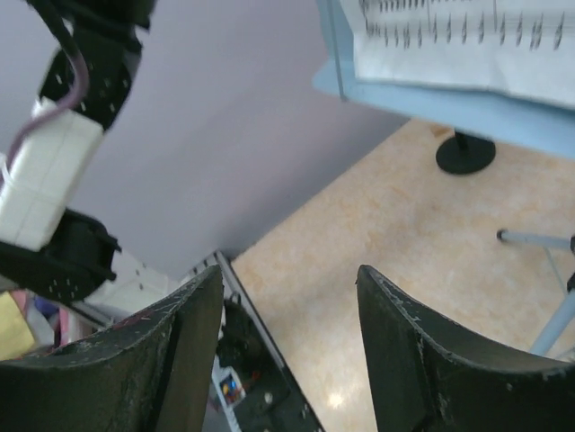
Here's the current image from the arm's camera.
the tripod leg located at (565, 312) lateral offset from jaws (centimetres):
right by 23.5
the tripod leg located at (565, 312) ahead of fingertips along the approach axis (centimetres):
7.3
